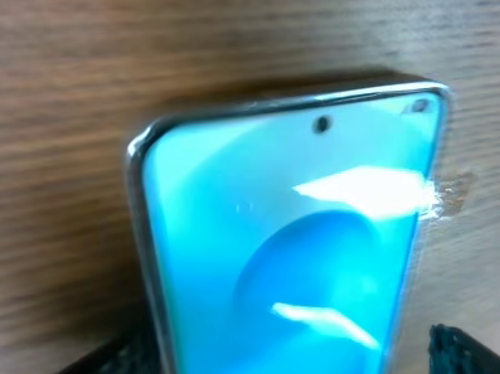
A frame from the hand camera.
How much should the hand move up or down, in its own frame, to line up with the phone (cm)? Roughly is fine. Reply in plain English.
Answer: 4 cm up in the tool frame.
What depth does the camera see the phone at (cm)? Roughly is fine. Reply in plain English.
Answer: 8 cm from the camera.
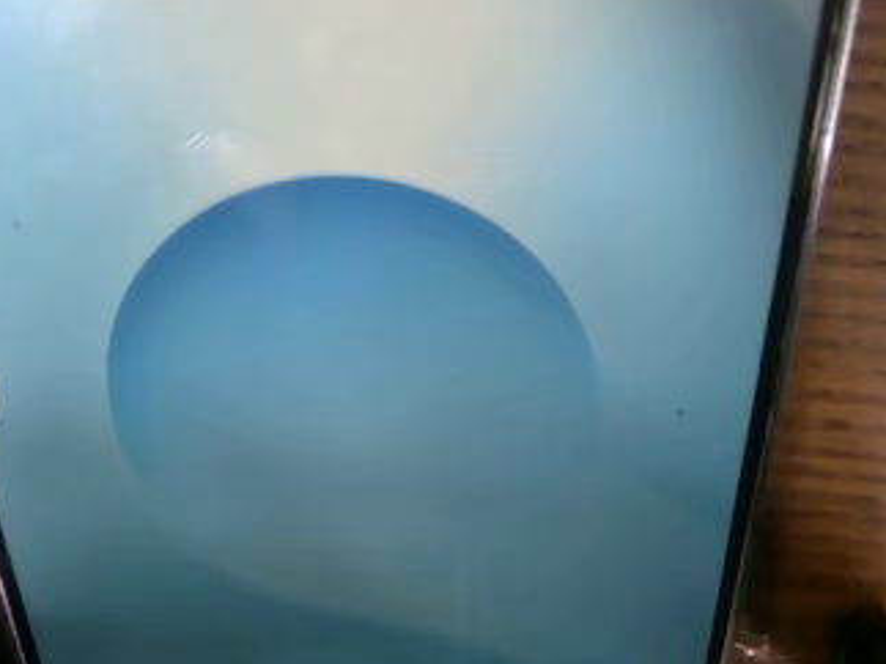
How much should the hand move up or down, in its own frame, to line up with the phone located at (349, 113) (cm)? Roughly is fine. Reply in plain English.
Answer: 6 cm up in the tool frame.
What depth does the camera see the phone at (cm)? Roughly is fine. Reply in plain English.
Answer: 7 cm from the camera.
